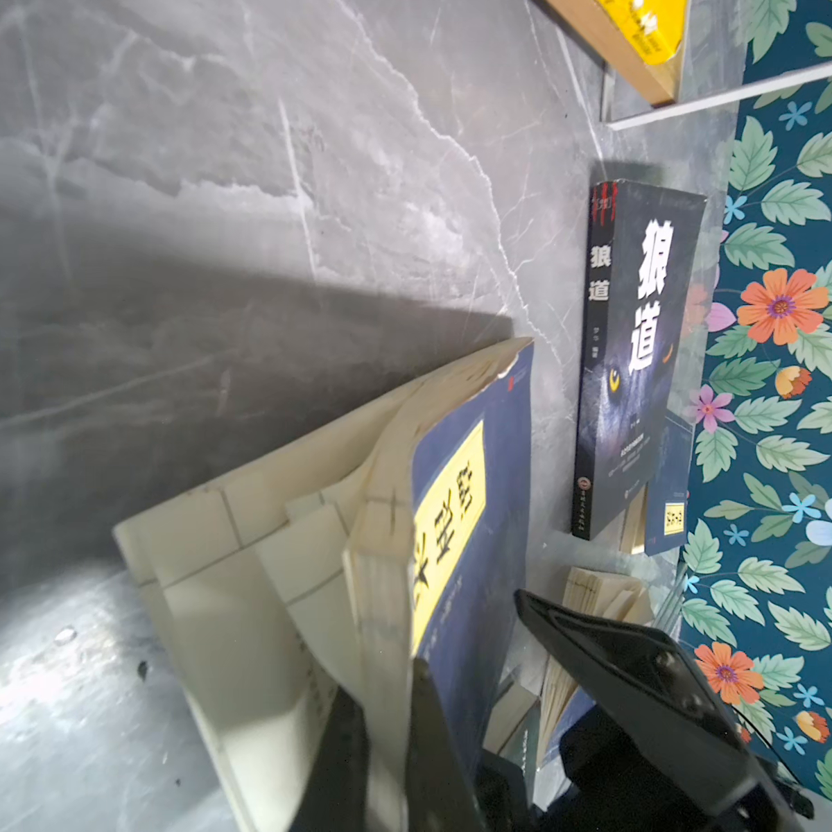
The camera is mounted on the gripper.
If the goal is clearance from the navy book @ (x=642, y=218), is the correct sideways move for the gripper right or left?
Left.
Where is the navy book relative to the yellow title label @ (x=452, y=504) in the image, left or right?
Right.
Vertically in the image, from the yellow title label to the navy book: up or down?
Up.
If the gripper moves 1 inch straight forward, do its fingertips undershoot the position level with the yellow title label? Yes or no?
Yes.
